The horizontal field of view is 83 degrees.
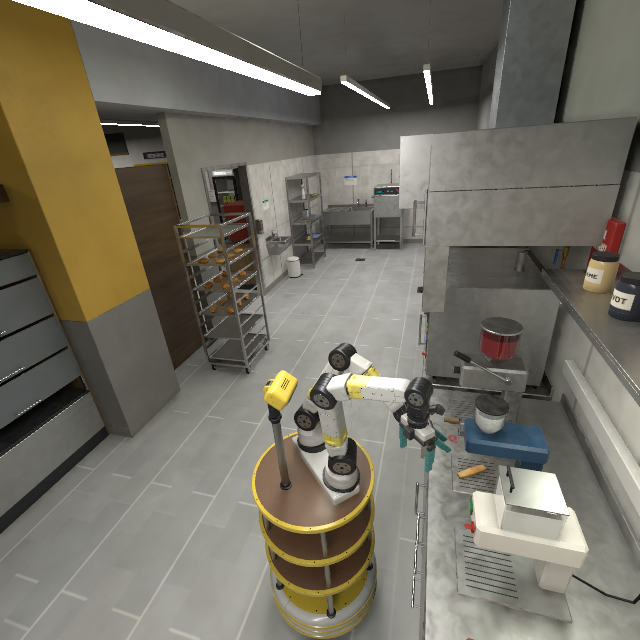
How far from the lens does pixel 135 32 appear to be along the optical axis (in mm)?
628

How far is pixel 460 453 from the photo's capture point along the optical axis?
176.4 centimetres

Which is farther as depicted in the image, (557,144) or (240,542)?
(240,542)

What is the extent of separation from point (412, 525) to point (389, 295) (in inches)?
156.57

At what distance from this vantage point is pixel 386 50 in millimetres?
5171

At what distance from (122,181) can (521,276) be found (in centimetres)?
350.6

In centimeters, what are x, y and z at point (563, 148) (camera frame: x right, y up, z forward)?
(101.6, 71.6, 149.8)

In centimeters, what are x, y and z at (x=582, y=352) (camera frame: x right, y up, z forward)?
(133.8, -16.6, 183.0)

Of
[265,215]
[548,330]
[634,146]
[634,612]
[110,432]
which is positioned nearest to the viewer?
[634,612]

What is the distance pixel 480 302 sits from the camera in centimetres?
212.4

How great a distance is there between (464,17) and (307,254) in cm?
492.3

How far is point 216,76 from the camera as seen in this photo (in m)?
4.213

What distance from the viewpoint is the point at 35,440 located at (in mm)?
2716

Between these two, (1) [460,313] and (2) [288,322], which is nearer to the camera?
(1) [460,313]

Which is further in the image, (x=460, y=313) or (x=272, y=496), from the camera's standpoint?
(x=460, y=313)

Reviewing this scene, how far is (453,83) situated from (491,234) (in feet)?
23.427

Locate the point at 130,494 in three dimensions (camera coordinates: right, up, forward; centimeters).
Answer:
(-144.9, -133.4, 274.4)

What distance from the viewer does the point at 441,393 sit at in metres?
2.185

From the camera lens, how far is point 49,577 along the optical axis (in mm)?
2232

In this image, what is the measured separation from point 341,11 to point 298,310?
3.600 m

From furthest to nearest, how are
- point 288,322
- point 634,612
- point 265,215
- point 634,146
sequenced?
point 265,215, point 288,322, point 634,146, point 634,612

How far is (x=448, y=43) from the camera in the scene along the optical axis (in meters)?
5.060

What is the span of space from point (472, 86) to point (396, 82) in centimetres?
149.1
